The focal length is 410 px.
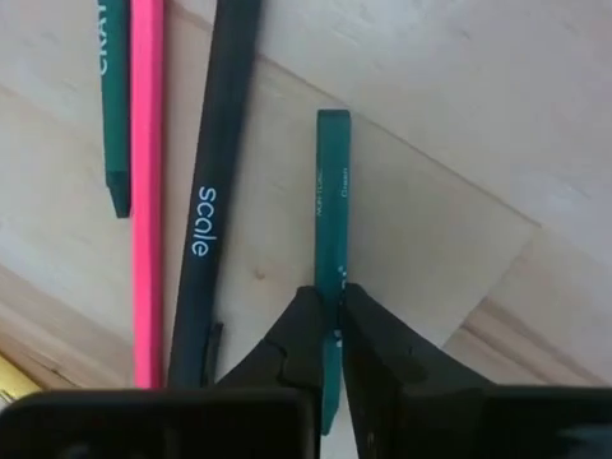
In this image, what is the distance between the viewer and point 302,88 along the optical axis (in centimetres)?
9.2

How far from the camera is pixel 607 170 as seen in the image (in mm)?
89

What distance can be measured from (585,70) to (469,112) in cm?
2.3

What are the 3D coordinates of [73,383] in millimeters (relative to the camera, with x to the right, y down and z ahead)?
(-69, 46, 119)

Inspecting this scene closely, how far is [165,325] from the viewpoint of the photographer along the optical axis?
4.34 inches

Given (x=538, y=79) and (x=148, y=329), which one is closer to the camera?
(x=538, y=79)

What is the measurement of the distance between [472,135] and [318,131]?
33 mm

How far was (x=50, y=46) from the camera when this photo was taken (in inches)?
3.74

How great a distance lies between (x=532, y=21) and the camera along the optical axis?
8.4 centimetres

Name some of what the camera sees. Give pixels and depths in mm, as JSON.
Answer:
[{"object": "black pen", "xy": [207, 217], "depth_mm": 97}, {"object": "thin green pencil", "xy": [333, 191], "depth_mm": 93}, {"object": "green crayon", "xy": [110, 128], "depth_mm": 96}, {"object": "pink pen", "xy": [147, 191], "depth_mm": 98}]

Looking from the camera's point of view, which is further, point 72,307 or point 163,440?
point 72,307

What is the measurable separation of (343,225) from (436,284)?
2.7 centimetres

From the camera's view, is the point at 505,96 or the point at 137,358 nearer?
the point at 505,96

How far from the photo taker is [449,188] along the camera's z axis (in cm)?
9.4

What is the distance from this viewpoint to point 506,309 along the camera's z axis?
0.099 m

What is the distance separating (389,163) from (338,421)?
0.069 m

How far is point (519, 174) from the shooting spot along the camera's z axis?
0.091m

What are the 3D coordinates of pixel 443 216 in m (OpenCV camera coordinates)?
(0.031, -0.003, 0.095)
